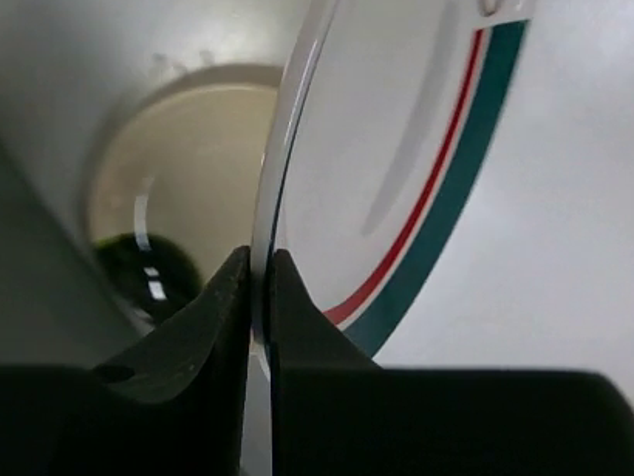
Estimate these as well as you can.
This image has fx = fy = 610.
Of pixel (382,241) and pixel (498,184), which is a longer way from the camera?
pixel (498,184)

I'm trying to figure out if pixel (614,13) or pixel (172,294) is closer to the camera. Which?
pixel (614,13)

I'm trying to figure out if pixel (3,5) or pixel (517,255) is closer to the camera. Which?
pixel (3,5)

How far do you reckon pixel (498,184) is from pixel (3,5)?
approx. 0.246 metres

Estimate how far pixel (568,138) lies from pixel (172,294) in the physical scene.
approx. 0.216 metres

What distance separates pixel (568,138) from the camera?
approx. 0.292 metres

